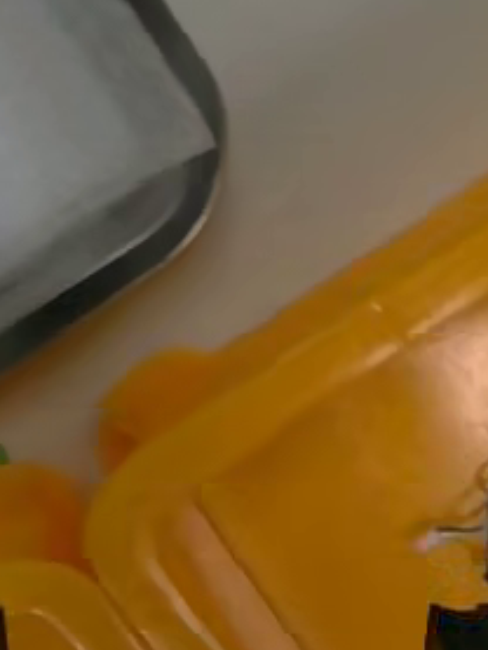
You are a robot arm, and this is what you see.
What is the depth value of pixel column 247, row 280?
~28.7 centimetres.
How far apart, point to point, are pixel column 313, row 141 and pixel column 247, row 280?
~4.7 centimetres.
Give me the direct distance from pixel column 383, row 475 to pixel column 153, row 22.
~16.7 centimetres.
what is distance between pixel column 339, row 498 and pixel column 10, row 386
~11.2 centimetres.
